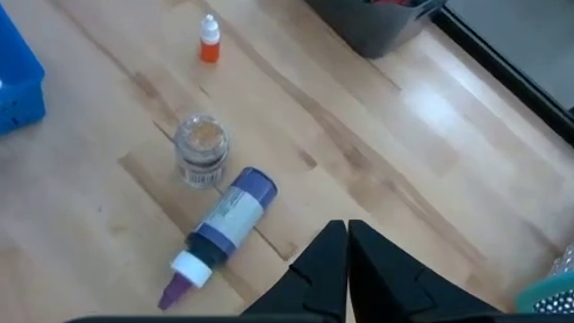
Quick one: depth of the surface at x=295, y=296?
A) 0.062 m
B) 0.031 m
A

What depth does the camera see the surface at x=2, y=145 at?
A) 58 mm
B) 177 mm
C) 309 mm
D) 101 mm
C

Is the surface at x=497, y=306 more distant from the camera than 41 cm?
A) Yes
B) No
B

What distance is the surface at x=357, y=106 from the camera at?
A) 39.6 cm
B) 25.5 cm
A

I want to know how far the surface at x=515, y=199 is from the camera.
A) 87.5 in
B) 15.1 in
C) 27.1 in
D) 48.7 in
B

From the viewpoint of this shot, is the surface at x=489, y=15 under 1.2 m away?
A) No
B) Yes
A

